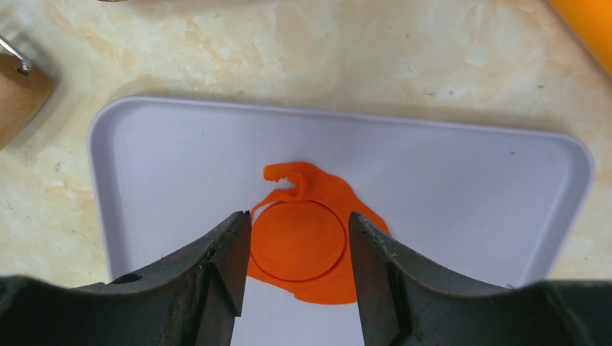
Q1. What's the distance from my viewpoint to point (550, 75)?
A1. Its depth is about 0.183 m.

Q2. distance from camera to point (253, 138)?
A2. I'd say 0.190 m.

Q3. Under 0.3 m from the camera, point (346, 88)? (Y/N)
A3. Y.

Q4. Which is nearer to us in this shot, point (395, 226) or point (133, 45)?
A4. Closer: point (133, 45)

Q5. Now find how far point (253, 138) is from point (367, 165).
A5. About 0.073 m.

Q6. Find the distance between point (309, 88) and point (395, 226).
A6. Around 0.110 m.

